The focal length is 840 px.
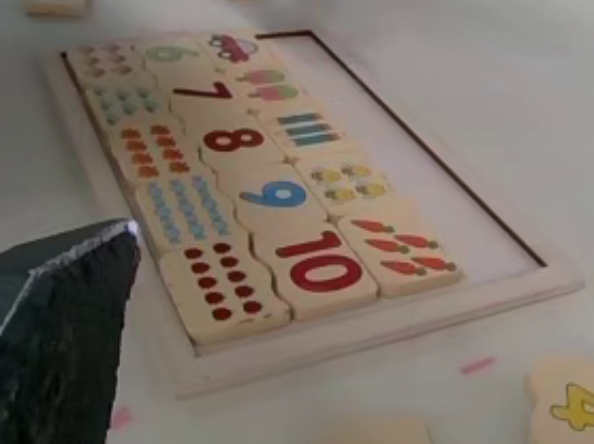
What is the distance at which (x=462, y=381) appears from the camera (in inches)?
8.58

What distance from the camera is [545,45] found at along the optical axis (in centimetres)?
40.2

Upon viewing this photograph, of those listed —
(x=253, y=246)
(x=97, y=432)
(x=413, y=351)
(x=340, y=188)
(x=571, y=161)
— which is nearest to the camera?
(x=97, y=432)

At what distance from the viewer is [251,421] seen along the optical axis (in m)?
0.203

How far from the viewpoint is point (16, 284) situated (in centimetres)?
7.6

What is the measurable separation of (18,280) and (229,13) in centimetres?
34.4

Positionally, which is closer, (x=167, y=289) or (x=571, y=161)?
(x=167, y=289)

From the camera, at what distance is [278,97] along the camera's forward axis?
1.084 feet

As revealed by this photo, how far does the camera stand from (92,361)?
0.293 ft

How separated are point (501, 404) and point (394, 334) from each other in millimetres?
35

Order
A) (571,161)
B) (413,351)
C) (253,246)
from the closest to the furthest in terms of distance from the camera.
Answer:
(413,351), (253,246), (571,161)

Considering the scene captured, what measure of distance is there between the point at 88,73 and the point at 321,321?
162 mm

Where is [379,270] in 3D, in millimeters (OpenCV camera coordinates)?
(24, 14, 246)

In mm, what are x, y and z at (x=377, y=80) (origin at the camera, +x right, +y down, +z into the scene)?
(34, -61, 356)

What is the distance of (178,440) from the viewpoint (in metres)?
0.197

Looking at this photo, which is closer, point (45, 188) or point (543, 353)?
point (543, 353)

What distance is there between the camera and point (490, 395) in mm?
214

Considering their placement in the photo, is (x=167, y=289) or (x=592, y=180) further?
(x=592, y=180)

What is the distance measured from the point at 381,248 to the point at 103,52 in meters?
0.163

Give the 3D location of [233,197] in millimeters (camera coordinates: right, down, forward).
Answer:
(-20, -8, 271)

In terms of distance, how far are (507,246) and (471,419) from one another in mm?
76

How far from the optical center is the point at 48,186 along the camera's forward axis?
0.274 meters

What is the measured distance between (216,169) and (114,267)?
0.188 m
